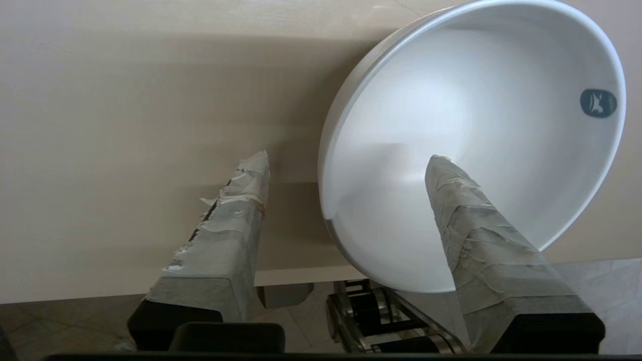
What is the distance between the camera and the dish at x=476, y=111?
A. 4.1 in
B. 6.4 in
B
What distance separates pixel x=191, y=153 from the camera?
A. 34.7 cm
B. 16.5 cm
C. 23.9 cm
B
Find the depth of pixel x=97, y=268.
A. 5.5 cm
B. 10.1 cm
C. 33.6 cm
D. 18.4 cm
D
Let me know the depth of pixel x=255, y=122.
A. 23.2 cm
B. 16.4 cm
B
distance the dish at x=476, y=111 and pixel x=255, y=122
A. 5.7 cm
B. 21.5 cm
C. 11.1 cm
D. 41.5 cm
C
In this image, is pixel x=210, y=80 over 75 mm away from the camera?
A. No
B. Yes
B
